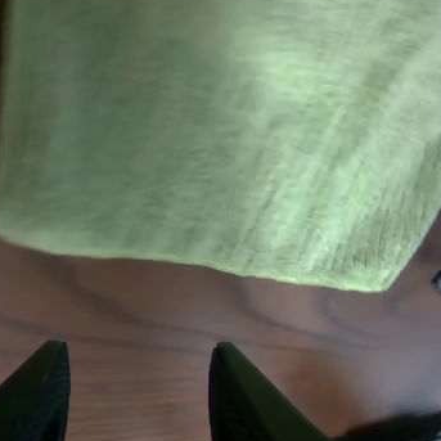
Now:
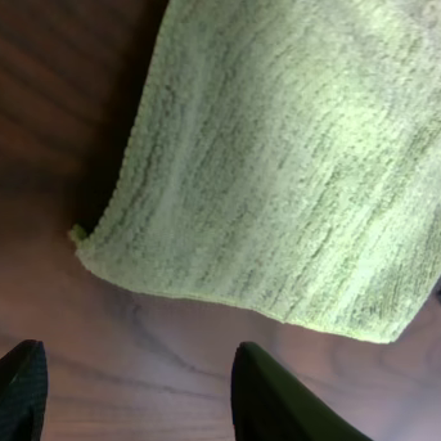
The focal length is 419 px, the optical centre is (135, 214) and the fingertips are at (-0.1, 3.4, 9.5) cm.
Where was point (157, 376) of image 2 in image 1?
[108, 331]
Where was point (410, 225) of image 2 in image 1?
[393, 167]
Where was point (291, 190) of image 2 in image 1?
[219, 145]
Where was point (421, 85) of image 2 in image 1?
[363, 19]
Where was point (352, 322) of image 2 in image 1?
[334, 271]
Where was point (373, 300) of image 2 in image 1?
[357, 248]
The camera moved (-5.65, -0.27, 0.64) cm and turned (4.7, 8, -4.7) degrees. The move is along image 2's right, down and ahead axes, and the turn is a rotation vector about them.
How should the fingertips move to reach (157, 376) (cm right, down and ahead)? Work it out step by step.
In image 1: (108, 331)
Lens distortion: small
Without the rotation = (108, 331) rotated by (-4.7, -8, 4.7) degrees = (35, 367)
Shift in x = 35 - 157 = -122 px
Pixels from centre = 35 - 135 = -100 px
Depth = (focal length × move right - pixels from centre × move ahead) / shift = (419 × (-5.65) - (-100) × 0.64) / (-122) = (-2367.35 - (-64)) / (-122) = -2303.35 / (-122) = 18.9 cm
Right of the camera = (x - centre x) × depth / focal length = (157 - 135) × 18.9 / 419 = 1.0 cm
Down from the camera = (y - centre y) × depth / focal length = (376 - 214) × 18.9 / 419 = 7.3 cm
Offset = (right, down, depth) - fingertips = (1.0, 7.3, 18.9) - (-0.1, 3.4, 9.5) = (1.1, 3.9, 9.4) cm
Would the fingertips close on that exact spot? no
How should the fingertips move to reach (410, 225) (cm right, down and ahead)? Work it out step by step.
In image 1: (393, 167)
Lens distortion: small
Without the rotation = (393, 167) rotated by (-4.7, -8, 4.7) degrees = (319, 221)
Shift in x = 319 - 410 = -91 px
Pixels from centre = 319 - 135 = 184 px
Depth = (focal length × move right - pixels from centre × move ahead) / shift = (419 × (-5.65) - 184 × 0.64) / (-91) = (-2367.35 - 117.76) / (-91) = -2485.11 / (-91) = 27.3 cm
Right of the camera ≈ 18.1 cm
Down from the camera ≈ 0.7 cm
Offset = (right, down, depth) - fingertips = (18.1, 0.7, 27.3) - (-0.1, 3.4, 9.5) = (18.2, -2.7, 17.8) cm
Would the fingertips close on that exact spot? no
